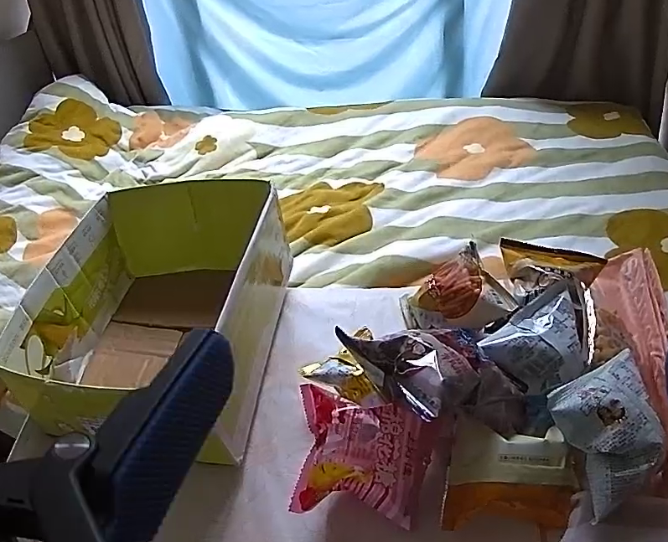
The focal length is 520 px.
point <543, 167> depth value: 1095 millimeters.
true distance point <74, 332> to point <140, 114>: 1190 millimeters.
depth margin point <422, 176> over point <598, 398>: 804 millimeters.
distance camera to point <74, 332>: 565 millimeters.
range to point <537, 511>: 358 millimeters.
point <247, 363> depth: 487 millimeters.
